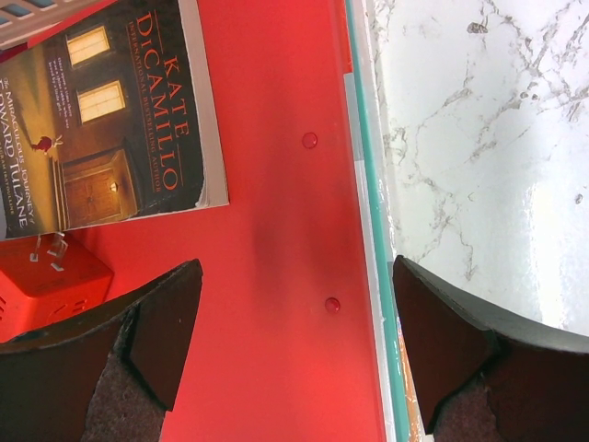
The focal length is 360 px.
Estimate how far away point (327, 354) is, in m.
0.197
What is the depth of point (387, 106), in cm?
21.6
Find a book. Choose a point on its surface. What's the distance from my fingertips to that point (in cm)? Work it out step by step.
Where the fingertips would meet: at (295, 267), depth ≈ 14.9 cm
Book: at (109, 128), depth ≈ 22.2 cm
Ahead = object depth - fingertip depth = 22.2 - 14.9 = 7.3 cm
Right of the fingertips ≈ -11.7 cm
Down from the fingertips ≈ -7.7 cm
Total distance = √(ahead² + right² + down²) = √(7.3² + (-11.7)² + (-7.7)²) = 15.8 cm
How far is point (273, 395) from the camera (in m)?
0.215
